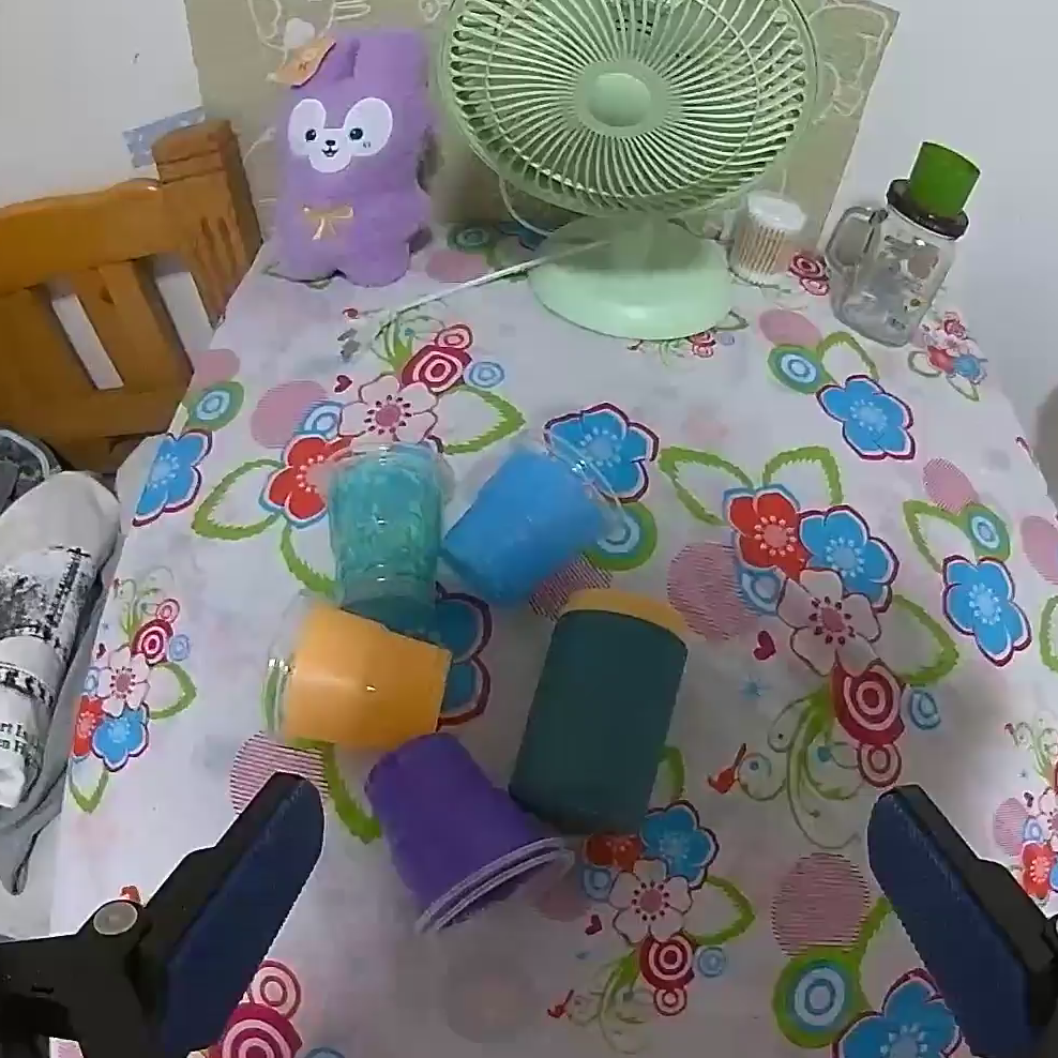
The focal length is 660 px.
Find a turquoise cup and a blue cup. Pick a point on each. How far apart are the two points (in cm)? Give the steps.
Turquoise cup: pixel (384, 494), depth ≈ 32.3 cm
Blue cup: pixel (545, 503), depth ≈ 33.3 cm
Offset in the image plane ≈ 8.2 cm
Depth offset = 33.3 − 32.3 = 1.0 cm
Total distance = √(offset in the image plane² + depth offset²) = √(8.2² + 1.0²) = 8.3 cm
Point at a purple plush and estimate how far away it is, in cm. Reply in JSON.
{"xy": [349, 208], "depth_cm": 43.1}
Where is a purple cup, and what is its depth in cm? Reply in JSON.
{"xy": [463, 846], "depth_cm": 24.7}
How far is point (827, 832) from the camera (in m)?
0.32
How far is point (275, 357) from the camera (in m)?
0.45
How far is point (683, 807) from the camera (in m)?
0.33
